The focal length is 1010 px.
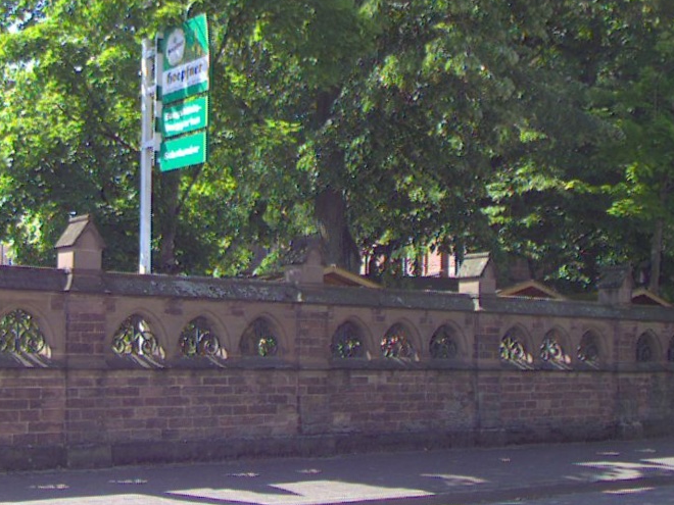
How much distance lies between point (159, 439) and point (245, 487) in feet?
6.11

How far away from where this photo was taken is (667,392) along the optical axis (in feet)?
64.5

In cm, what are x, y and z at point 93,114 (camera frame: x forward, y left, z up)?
(1415, 345, 191)

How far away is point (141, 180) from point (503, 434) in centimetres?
719

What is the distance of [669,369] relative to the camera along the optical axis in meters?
19.7

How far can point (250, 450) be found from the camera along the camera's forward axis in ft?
42.7

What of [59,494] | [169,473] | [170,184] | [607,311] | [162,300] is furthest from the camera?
[607,311]

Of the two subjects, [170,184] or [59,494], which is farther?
[170,184]

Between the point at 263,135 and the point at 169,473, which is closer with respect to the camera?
the point at 169,473

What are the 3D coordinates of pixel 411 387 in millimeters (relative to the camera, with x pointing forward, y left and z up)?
(15191, -1027, -1898)

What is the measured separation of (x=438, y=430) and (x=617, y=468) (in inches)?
101

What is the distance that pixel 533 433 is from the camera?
1698 centimetres

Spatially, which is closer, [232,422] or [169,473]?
[169,473]

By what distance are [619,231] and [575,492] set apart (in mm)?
17204

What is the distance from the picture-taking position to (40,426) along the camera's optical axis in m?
11.0

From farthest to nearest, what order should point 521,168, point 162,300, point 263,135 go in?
point 521,168 → point 263,135 → point 162,300

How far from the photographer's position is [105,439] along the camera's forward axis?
11.5 m

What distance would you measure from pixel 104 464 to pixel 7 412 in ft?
4.10

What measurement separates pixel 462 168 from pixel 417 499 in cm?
975

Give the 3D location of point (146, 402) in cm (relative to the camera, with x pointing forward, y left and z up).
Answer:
(1202, 230, -174)

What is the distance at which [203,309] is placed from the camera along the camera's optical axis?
1278cm

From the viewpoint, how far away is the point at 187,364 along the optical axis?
41.0 ft

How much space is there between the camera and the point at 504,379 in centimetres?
1662
